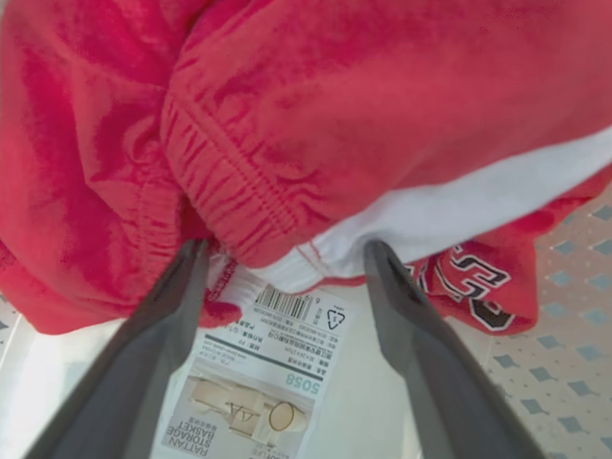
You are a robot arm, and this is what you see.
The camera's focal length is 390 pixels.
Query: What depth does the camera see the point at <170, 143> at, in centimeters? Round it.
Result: 10 centimeters
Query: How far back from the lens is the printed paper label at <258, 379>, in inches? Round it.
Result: 7 inches
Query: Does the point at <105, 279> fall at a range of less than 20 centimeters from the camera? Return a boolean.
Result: true
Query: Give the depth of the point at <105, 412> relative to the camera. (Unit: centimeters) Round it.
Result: 6 centimeters
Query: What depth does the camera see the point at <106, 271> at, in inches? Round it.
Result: 5 inches
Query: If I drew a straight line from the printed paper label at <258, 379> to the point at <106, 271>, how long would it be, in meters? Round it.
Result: 0.08 meters
